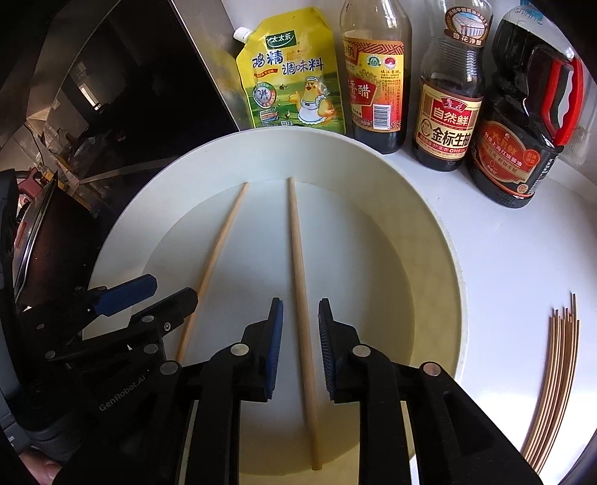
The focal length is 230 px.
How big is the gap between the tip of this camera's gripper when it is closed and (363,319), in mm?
46

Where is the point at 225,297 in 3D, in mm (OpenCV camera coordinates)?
(-59, 34, 174)

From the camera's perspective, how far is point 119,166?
1.291ft

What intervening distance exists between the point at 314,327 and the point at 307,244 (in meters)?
0.064

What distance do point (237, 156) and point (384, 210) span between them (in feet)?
0.450

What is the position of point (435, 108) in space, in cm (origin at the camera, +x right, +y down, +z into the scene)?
(12.3, -13.2, 15.0)

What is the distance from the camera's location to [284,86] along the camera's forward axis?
22.5cm

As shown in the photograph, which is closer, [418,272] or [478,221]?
[418,272]

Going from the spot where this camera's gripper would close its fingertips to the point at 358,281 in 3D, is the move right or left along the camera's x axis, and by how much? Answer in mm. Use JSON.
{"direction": "right", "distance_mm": 40}

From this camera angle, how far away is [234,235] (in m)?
0.198

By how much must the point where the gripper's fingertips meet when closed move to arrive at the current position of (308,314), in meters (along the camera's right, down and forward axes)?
(0.005, 0.005, 0.025)

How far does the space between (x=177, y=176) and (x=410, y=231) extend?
8.27 inches

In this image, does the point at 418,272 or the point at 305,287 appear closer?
the point at 418,272

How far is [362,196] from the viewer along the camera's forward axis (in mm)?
169

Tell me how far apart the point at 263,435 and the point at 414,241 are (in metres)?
0.166

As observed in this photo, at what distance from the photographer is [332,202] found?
189 millimetres

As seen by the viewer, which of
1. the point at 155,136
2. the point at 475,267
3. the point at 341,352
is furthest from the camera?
the point at 155,136

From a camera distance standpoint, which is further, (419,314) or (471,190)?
(471,190)

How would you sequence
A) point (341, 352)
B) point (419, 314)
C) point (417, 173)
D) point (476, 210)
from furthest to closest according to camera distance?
point (417, 173)
point (476, 210)
point (419, 314)
point (341, 352)

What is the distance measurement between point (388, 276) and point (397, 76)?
0.173m

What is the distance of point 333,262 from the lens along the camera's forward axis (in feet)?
0.550

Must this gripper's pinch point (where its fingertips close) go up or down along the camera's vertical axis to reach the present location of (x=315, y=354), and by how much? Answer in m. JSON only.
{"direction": "down", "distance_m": 0.030}

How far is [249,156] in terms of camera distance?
0.634 ft

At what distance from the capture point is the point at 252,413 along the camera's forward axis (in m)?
0.131

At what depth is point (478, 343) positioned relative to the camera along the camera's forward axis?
0.135m

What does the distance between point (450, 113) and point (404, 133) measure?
7.3 centimetres

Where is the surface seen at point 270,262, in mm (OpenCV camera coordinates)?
(-23, 7, 179)
